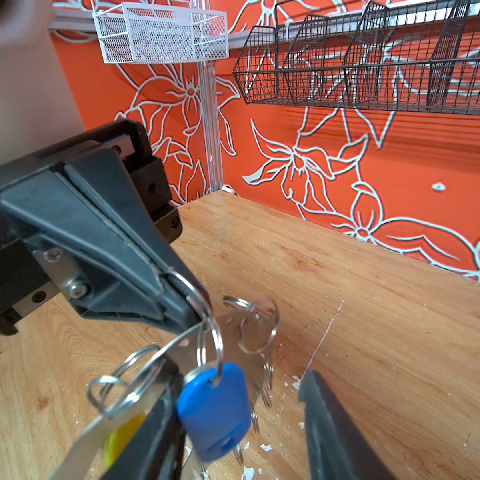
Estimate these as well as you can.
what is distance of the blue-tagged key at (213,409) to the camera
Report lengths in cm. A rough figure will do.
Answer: 8
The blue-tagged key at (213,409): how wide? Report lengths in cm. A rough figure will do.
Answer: 2
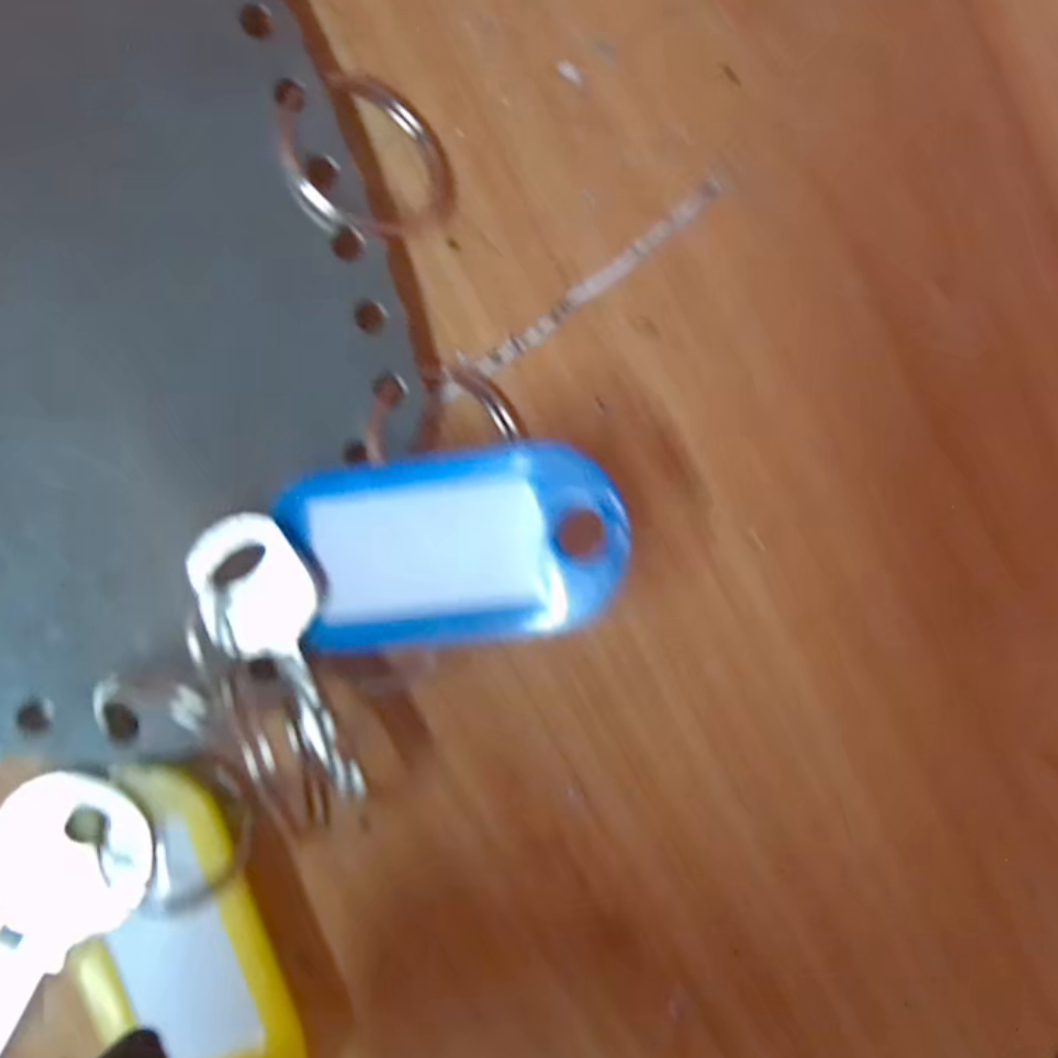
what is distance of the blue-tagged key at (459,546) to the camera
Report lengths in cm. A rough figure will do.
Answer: 12
